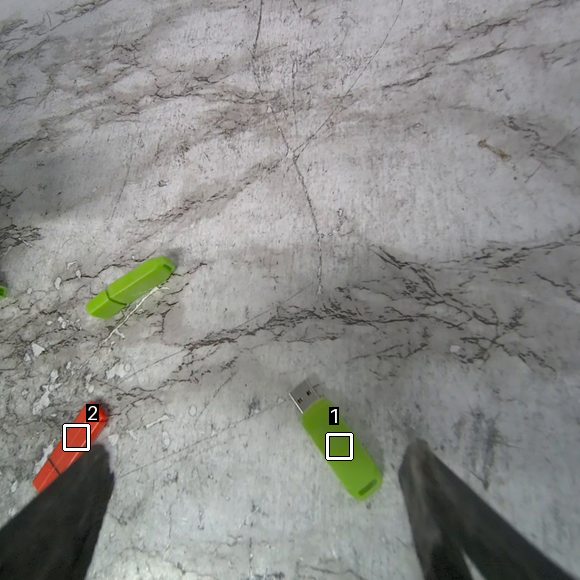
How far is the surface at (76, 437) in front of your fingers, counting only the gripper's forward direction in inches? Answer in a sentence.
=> Moving straight along its axis, the tool tip reaches the level of the surface at (76, 437) after 3.1 inches.
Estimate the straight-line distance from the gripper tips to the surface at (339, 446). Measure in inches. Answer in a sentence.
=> The distance from the fingertips to the surface at (339, 446) is 3.3 inches.
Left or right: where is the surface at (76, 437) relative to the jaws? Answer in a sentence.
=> To bring the tool in line with the surface at (76, 437), nudge it left.
